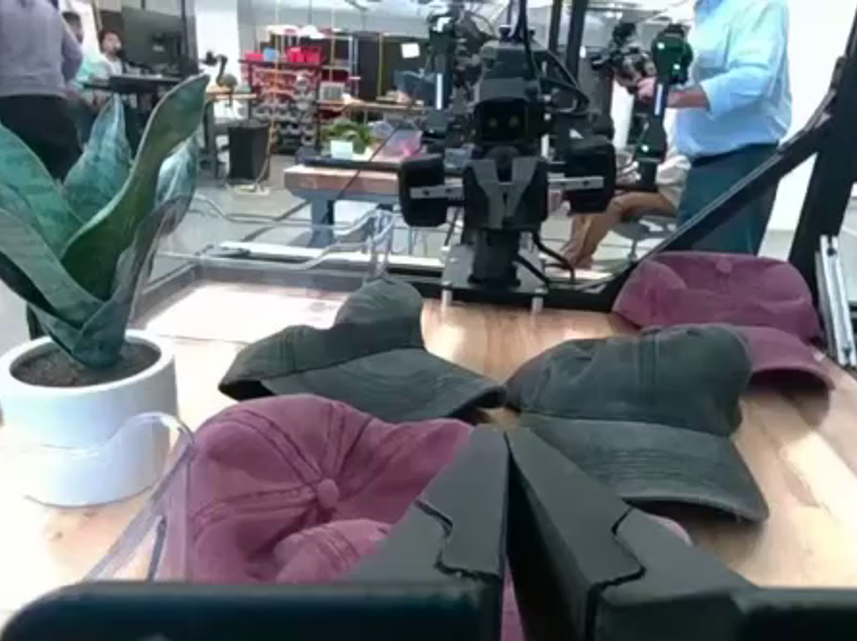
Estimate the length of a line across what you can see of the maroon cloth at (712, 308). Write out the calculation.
True size ≈ 20.8 cm
Opposite edges: (621, 294), (819, 325)
Size in the image = √((819 − 621)² + (325 − 294)²) = 200 px
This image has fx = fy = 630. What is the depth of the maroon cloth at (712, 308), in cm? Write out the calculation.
Distance = focal length × true size ÷ size in the image = 630 × 20.8 ÷ 200 = 65.5 cm
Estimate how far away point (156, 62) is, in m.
3.755
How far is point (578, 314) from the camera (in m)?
0.692
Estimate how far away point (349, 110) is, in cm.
390.2
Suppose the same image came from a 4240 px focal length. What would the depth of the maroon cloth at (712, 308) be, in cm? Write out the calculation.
Distance = focal length × true size ÷ size in the image = 4240 × 20.8 ÷ 200 = 441.0 cm
